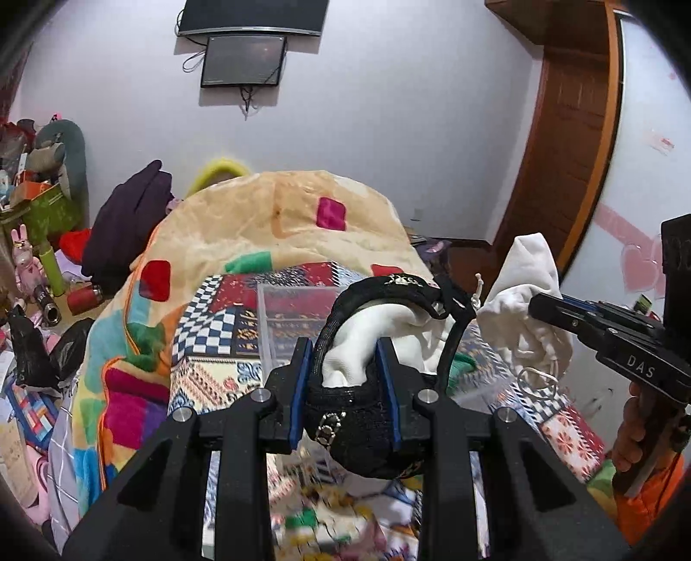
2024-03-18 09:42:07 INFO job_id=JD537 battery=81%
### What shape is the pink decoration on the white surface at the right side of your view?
a heart

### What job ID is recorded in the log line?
JD537

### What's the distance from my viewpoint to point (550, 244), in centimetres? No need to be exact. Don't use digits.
one hundred fifty-three centimetres

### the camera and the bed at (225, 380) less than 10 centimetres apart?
no

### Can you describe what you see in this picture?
A cluttered bedroom with a colorful blanket and patchwork bedding, where a gripper in front holds a black bag with white cloth in it and another gripper at the right holds a white cloth.

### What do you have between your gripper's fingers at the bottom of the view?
a black bag with white cloth inside

